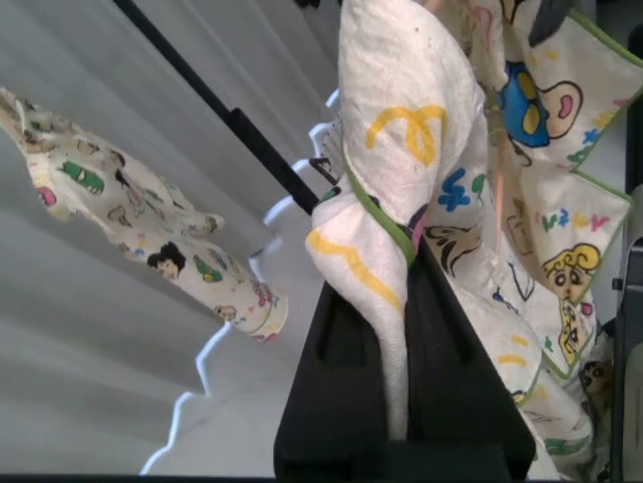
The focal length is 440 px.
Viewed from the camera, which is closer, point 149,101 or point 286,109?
point 149,101

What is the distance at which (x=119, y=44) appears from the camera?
1196 mm

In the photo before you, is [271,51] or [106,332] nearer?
[106,332]

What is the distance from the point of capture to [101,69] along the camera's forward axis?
45.55 inches

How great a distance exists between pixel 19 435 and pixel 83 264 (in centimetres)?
45.4

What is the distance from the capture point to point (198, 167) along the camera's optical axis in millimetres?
1422

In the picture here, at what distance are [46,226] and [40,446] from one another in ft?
1.921

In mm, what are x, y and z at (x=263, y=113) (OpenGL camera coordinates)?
(-215, 480, -1646)

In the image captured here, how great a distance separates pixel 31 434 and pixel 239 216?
865mm

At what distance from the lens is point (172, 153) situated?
133.9cm

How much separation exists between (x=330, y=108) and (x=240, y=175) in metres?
0.617

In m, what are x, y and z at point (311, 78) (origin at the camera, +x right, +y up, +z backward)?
(-0.038, 0.688, -1.842)

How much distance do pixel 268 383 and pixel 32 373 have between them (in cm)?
63.8

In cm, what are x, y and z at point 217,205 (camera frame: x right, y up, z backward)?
(-35.1, 12.0, -150.4)

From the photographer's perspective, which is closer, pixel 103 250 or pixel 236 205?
pixel 103 250

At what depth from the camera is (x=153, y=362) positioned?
140.2 centimetres

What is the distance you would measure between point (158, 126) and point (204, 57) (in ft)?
1.023

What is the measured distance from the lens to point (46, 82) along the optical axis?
105.8cm

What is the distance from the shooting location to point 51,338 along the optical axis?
3.819ft

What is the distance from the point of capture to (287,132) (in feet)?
5.750

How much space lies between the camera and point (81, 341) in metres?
1.222
